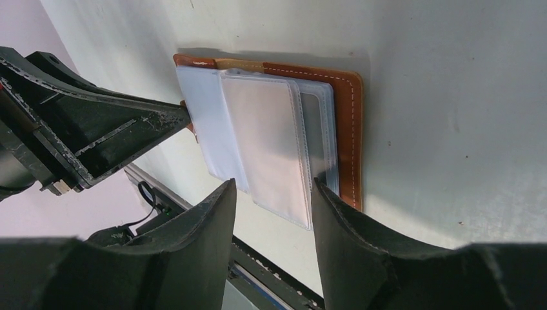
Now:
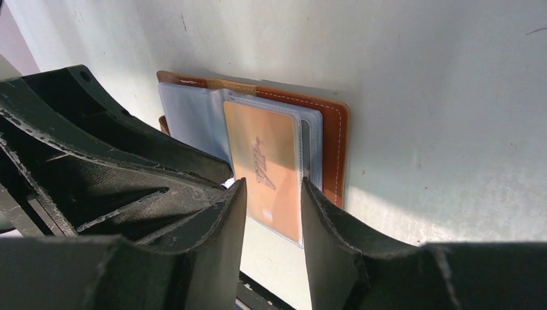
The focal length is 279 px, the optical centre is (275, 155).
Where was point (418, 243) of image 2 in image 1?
[459, 224]
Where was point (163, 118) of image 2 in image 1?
[183, 103]
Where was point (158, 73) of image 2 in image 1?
[174, 57]
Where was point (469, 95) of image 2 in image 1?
[523, 28]
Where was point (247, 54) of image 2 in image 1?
[254, 22]
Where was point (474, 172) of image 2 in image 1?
[532, 132]
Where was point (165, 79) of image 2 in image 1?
[180, 62]
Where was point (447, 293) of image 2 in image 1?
on the gripper
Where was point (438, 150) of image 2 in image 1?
[481, 107]
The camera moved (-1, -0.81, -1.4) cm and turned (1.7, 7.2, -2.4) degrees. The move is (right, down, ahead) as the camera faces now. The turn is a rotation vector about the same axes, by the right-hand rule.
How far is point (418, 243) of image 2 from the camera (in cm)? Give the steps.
Match in image 1: (459, 224)
Lens distortion: small
Corrected for the turn = (459, 224) rotated by (-1.7, -7.2, 2.4) degrees = (411, 234)
Shift in y = 234 - 243 = -9 px, too small to triangulate
Depth: about 13.5 cm
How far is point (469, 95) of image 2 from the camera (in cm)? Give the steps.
Match in image 1: (523, 28)
Lens distortion: small
Corrected for the turn = (523, 28) rotated by (-1.7, -7.2, 2.4) degrees = (468, 58)
Shift in y = 58 - 95 = -37 px
Pixels from centre = 58 - 155 = -97 px
Depth = (focal length * move down - pixels from centre * move ahead) / shift = (279 * (-0.81) - (-97) * (-1.4)) / (-37) = (-225.99 - 135.8) / (-37) = -361.79 / (-37) = 9.8 cm
